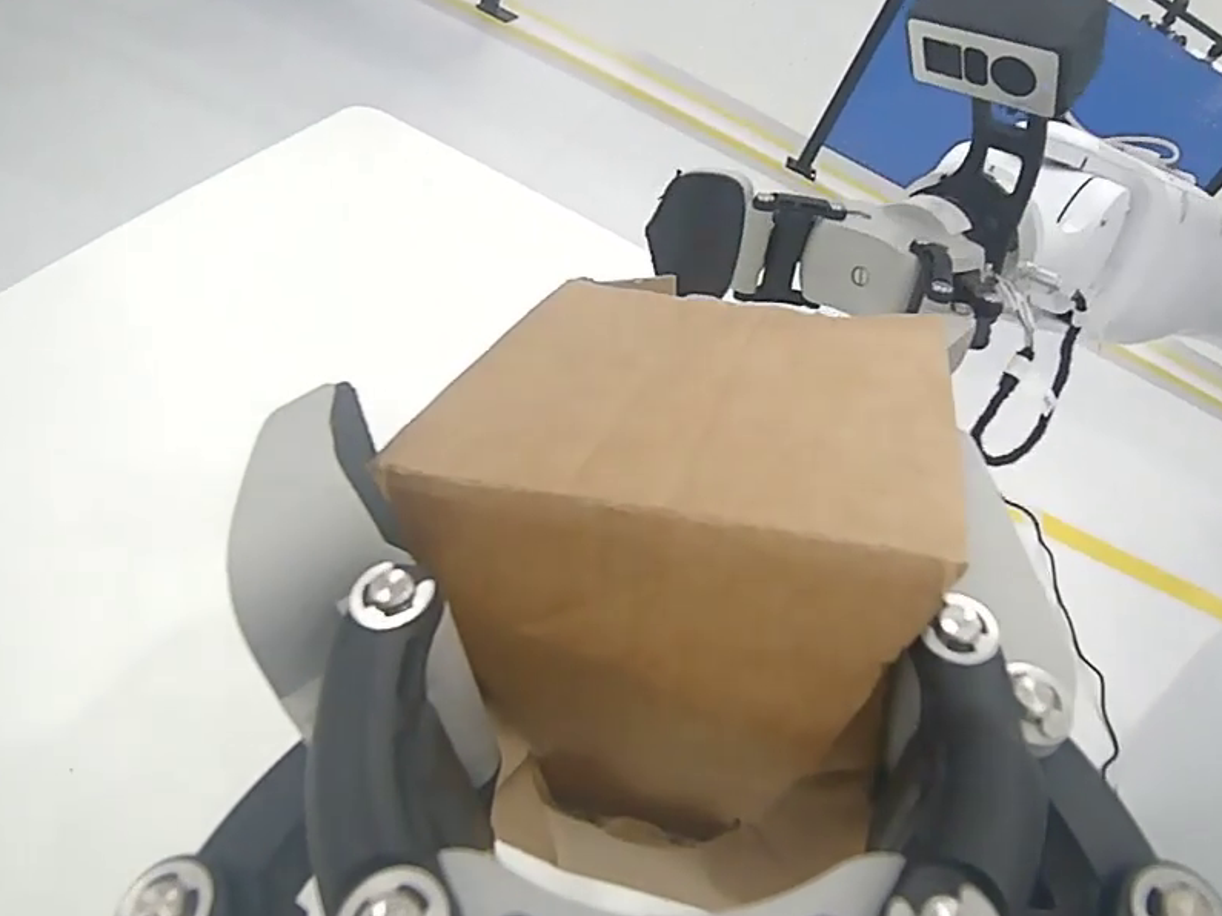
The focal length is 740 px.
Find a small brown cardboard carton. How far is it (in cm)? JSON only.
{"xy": [687, 527], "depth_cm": 8.6}
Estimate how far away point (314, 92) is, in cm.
194.3
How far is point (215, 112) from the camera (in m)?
1.691
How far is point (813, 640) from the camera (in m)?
0.093
